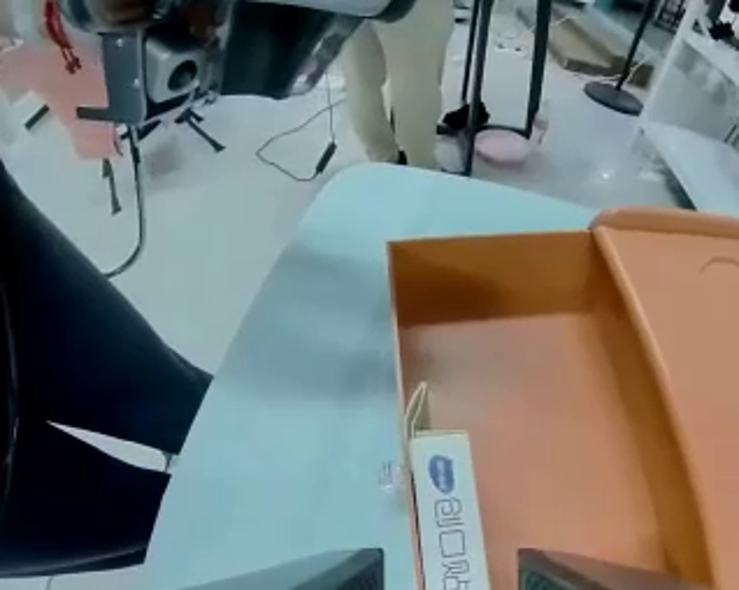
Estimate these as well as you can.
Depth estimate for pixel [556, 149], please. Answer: 151.1cm
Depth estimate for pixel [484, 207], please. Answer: 28.7cm
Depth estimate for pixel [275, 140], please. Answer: 162.6cm
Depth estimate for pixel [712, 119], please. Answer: 129.2cm
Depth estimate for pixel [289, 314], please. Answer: 24.5cm
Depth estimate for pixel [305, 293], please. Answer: 25.3cm
